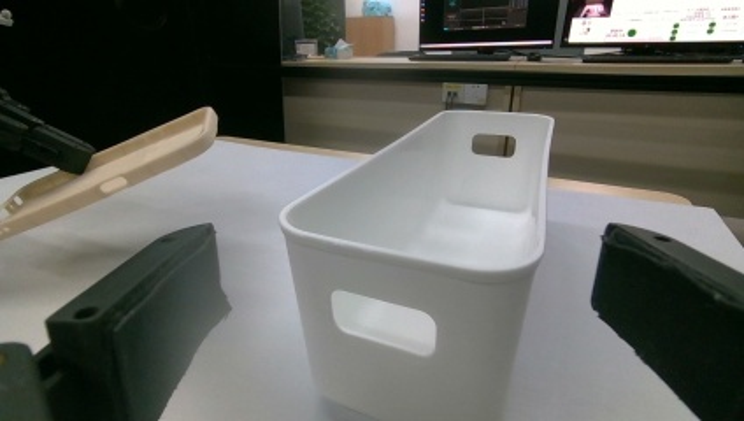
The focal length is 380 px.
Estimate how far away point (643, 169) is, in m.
1.347
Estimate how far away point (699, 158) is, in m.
1.267
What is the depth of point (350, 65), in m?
1.310
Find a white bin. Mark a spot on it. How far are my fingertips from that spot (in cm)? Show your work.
Where the fingertips would meet: pixel (401, 231), depth ~ 11.2 cm
White bin: pixel (414, 237), depth ~ 31.9 cm
Ahead = object depth - fingertip depth = 31.9 - 11.2 = 20.7 cm
Right of the fingertips ~ 2.8 cm
Down from the fingertips ~ 1.7 cm
Straight-line distance = sqrt(ahead**2 + right**2 + down**2) = sqrt(20.7**2 + 2.8**2 + 1.7**2) = 21.0 cm
